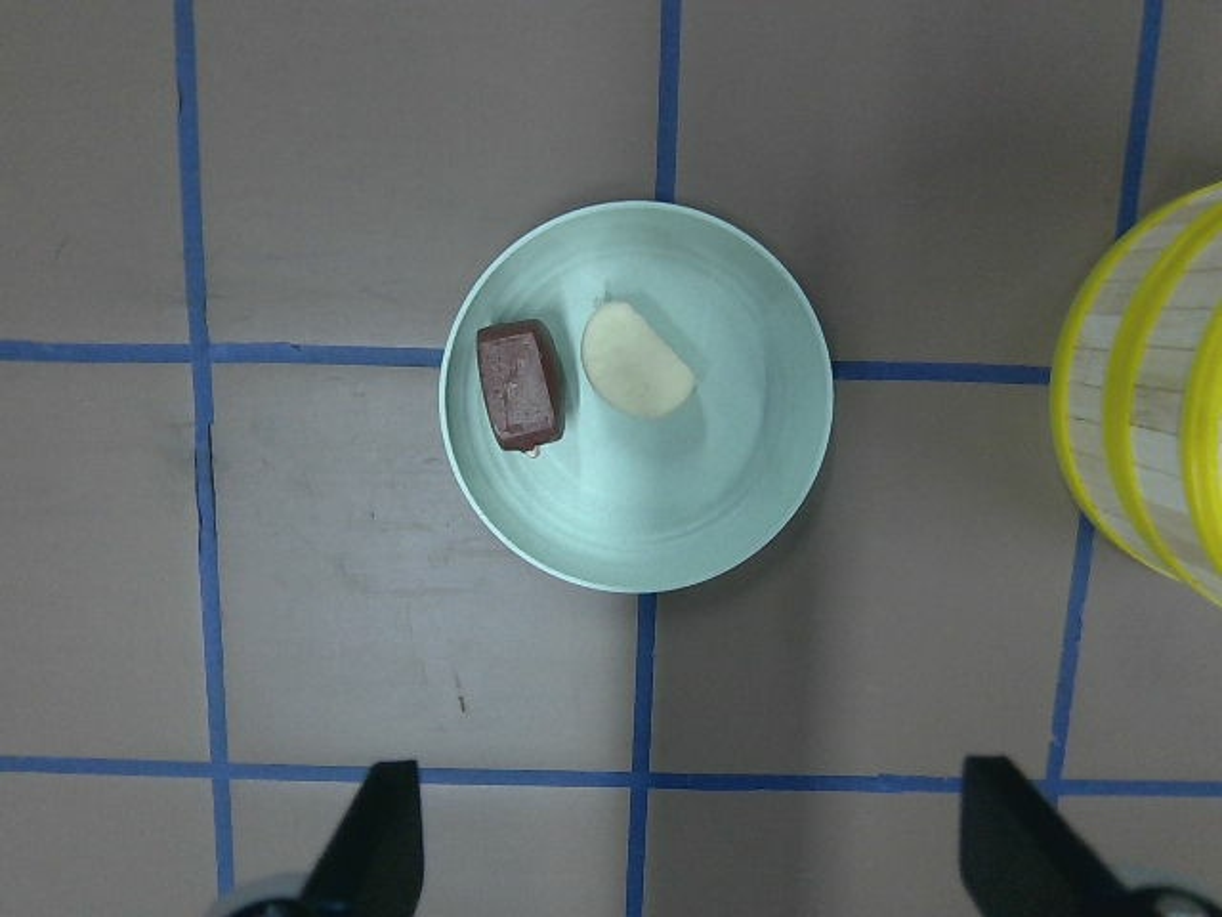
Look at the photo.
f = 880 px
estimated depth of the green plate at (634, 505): 479 millimeters
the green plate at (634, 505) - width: 198 millimeters
